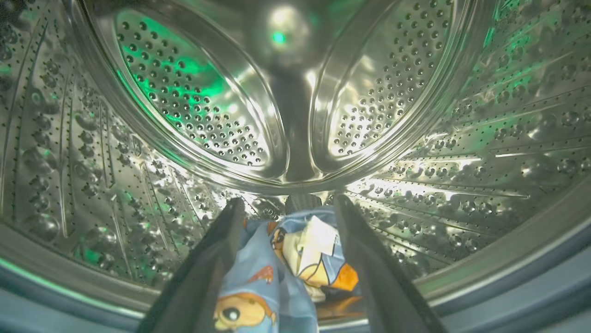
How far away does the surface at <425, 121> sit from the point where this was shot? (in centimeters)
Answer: 30.5 cm
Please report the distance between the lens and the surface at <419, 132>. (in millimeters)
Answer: 310 mm
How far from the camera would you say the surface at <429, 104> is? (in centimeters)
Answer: 29.7 cm
